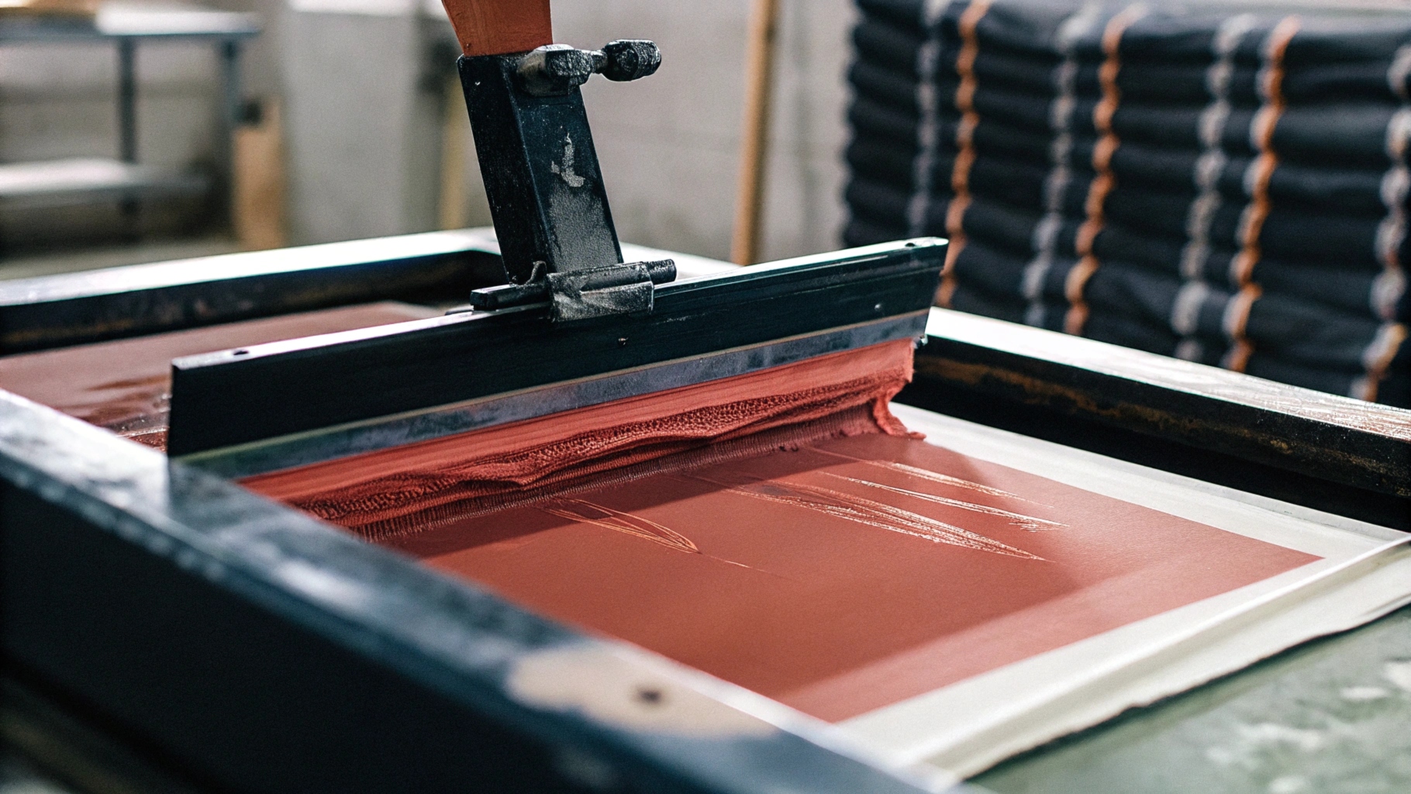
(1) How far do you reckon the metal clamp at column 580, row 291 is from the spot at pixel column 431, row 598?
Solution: 28.6cm.
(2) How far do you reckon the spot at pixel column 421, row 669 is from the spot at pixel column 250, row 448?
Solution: 23.2cm.
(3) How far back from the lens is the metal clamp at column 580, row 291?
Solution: 95.2cm.
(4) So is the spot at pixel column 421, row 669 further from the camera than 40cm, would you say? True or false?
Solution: True.
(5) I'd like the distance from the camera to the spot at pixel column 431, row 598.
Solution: 69.3cm.
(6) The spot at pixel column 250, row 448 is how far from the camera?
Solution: 85.8cm.
